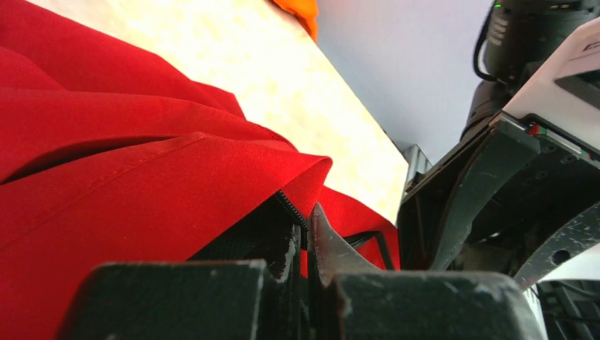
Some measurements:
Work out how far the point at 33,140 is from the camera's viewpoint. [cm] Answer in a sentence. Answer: The camera is separated from the point at 33,140 by 14.2 cm.
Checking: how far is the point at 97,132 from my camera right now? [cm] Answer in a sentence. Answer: Looking through the camera, the point at 97,132 is about 15.7 cm away.
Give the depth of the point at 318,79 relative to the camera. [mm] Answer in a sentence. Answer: In camera coordinates, the point at 318,79 has a depth of 510 mm.
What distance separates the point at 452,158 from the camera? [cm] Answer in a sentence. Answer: Relative to the camera, the point at 452,158 sits at a depth of 18.2 cm.
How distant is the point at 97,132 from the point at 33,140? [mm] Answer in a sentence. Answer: The estimated distance from the point at 97,132 to the point at 33,140 is 26 mm.
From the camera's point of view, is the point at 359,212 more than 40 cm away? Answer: no
